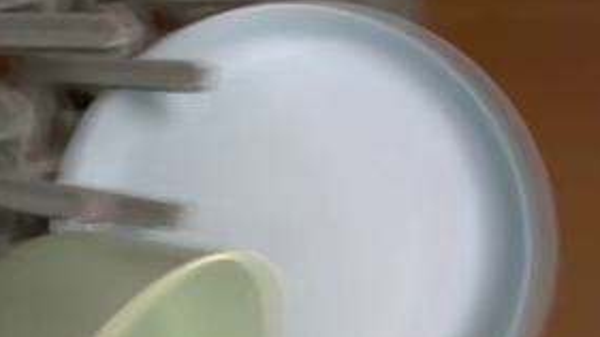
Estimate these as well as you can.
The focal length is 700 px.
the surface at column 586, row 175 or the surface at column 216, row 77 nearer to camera the surface at column 216, row 77
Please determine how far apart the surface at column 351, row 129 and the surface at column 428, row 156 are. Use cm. about 3.2 centimetres
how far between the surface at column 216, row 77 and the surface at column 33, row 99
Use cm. about 7.9 centimetres
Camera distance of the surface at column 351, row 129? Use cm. about 29.8 centimetres
